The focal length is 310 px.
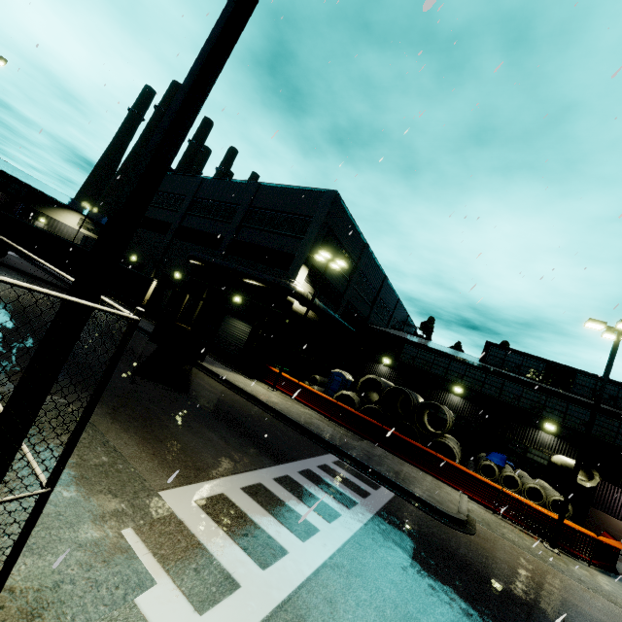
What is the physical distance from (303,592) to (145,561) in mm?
2518

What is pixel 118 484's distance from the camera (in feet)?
17.7

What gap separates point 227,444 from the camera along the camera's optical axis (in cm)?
936

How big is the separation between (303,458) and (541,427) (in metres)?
19.4

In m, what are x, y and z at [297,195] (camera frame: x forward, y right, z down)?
(25.17, -1.06, -9.32)

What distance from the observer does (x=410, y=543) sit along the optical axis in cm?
824

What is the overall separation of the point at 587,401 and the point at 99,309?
27.9 meters

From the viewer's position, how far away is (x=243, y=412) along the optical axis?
13.3 m

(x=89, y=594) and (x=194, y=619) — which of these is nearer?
(x=89, y=594)

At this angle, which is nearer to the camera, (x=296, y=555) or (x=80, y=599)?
(x=80, y=599)

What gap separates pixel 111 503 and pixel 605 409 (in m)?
27.2

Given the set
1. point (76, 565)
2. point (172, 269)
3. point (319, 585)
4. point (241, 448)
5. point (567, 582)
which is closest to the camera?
point (76, 565)

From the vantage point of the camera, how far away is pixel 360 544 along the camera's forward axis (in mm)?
7117

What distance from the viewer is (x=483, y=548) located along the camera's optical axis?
10.1 m

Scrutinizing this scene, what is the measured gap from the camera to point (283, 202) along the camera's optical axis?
25.7m

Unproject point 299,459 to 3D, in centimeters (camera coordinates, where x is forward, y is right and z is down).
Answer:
(1080, -39, 515)

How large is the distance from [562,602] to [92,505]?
1236 centimetres

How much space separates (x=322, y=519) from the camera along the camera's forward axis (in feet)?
24.5

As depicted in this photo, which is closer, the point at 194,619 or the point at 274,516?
the point at 194,619

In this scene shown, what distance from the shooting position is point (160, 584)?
4.07 metres

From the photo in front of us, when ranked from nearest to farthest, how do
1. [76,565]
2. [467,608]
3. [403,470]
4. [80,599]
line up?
[80,599] < [76,565] < [467,608] < [403,470]

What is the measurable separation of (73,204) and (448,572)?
2642 inches

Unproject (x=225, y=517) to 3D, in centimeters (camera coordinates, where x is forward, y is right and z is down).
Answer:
(598, -164, 397)
